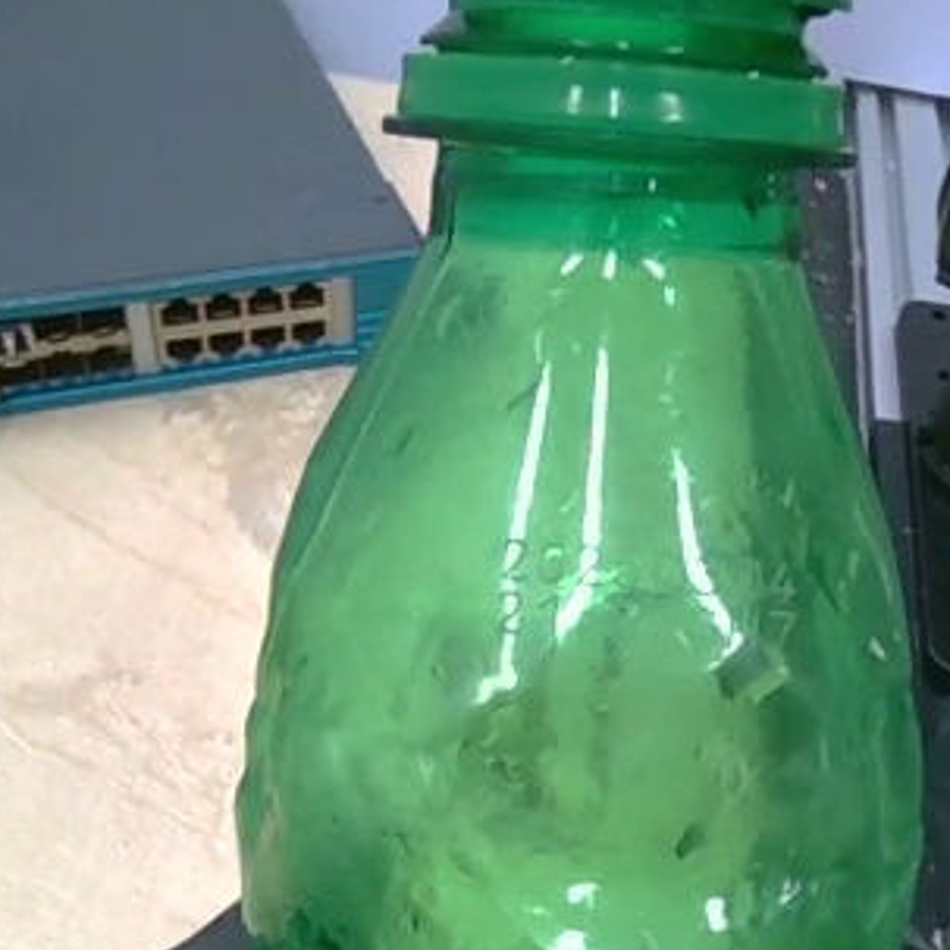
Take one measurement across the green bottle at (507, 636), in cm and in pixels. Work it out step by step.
Real size: about 4.3 cm
Opposite edges: (268, 636), (907, 636)
Size in pixels = 907 - 268 = 639 px
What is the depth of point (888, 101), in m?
0.676
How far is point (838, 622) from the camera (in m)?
0.087
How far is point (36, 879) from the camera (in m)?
0.330
